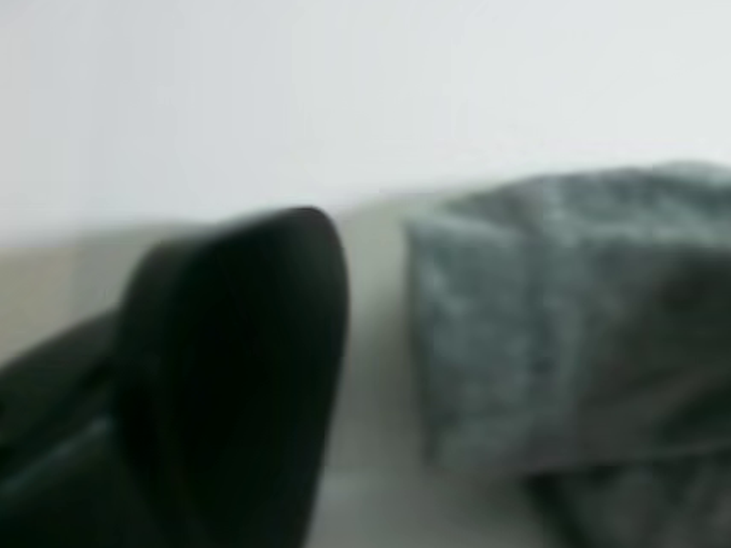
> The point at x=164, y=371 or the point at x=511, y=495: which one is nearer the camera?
point at x=164, y=371
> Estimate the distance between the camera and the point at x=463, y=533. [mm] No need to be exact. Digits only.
125
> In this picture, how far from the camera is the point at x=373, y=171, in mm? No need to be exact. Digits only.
141
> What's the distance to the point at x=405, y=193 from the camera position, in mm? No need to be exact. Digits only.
139
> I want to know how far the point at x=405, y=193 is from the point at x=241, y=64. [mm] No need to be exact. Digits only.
31
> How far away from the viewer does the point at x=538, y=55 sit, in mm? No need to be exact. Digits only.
142
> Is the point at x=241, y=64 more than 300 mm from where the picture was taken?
No
